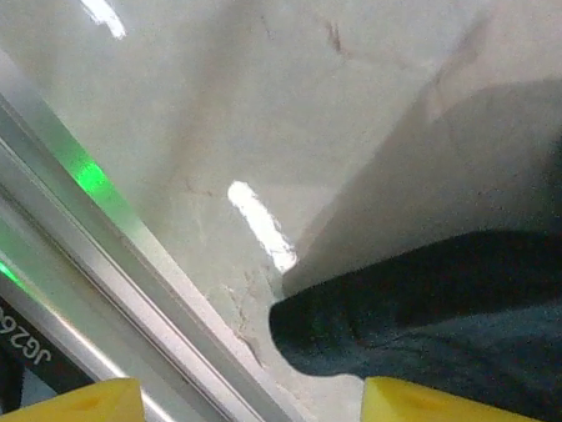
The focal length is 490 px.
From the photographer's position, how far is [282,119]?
0.10 m

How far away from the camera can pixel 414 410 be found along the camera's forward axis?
7.6cm

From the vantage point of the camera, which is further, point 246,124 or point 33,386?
point 33,386

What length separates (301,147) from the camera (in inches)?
3.96

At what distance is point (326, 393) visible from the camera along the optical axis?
13.7 centimetres

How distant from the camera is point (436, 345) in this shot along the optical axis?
115 mm

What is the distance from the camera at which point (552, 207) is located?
0.349 feet

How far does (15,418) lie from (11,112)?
0.235 feet

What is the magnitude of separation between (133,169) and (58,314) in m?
0.05

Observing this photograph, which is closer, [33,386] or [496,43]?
[496,43]

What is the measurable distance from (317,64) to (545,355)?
0.09 m

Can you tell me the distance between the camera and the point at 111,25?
89 millimetres

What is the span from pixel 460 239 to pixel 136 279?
8.6 cm

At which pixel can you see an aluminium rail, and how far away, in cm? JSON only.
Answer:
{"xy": [44, 204], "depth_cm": 12.3}

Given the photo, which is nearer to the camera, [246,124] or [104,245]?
[246,124]

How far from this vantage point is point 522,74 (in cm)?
9.3

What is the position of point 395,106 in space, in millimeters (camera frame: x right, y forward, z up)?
(22, 96, 20)

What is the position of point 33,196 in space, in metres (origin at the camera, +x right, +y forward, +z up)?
(-0.064, 0.122, 0.004)
